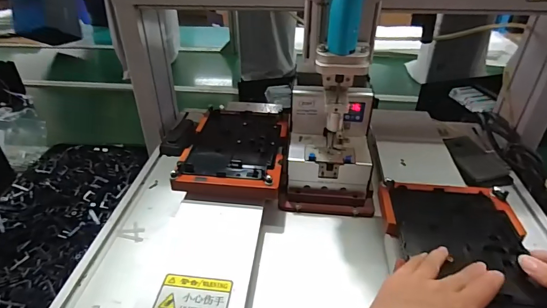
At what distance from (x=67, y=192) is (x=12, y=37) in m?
1.633

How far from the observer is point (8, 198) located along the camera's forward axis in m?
0.698

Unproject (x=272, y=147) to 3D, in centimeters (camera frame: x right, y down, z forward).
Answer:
(-0.3, -1.0, 57.8)

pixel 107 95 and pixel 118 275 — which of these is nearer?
pixel 118 275

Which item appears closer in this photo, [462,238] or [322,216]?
[462,238]

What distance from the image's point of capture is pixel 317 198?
1.793ft

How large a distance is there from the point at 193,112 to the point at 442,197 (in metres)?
0.542

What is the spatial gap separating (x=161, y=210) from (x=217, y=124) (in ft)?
0.603

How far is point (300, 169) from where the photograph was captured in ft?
1.735

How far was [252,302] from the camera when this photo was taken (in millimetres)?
423

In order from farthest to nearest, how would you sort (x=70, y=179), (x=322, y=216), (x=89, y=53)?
1. (x=89, y=53)
2. (x=70, y=179)
3. (x=322, y=216)

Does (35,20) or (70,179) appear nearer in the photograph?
(70,179)

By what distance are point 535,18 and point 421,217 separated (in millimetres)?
401

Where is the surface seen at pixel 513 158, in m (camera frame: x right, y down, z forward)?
(0.406, 0.006, 0.619)

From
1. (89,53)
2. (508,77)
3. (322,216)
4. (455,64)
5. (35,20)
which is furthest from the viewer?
(89,53)

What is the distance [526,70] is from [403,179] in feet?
0.933

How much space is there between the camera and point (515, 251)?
1.342 ft

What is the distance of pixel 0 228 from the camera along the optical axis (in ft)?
2.142

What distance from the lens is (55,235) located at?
0.639 meters

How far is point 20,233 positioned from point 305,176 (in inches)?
21.80

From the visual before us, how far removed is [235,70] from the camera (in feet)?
5.262

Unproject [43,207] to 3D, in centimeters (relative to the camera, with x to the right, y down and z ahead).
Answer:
(-45.2, 10.5, 67.7)

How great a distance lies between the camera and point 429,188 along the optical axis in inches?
19.17
